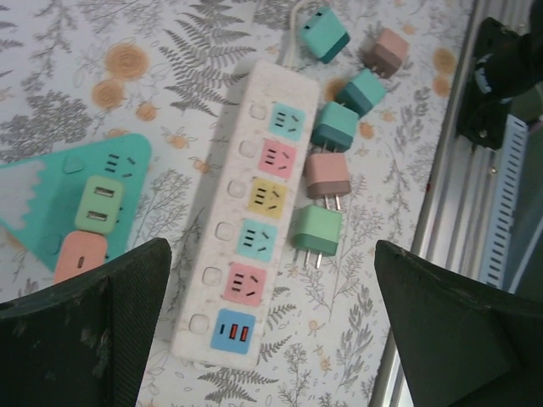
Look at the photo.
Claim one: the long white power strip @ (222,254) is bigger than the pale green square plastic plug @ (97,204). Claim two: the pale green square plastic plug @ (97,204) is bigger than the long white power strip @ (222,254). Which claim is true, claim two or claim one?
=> claim one
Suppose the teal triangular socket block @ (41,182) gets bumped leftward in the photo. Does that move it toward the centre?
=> no
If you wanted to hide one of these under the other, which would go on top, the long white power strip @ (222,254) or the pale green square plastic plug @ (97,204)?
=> the long white power strip
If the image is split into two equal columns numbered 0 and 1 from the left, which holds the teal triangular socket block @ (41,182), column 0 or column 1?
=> column 0
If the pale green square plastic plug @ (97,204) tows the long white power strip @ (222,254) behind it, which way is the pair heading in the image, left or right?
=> left
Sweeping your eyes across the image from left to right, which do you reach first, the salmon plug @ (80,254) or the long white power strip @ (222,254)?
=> the salmon plug
